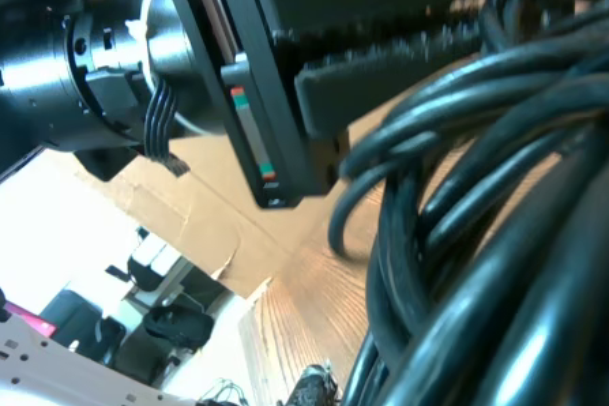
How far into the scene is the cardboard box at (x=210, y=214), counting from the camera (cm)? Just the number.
93.5
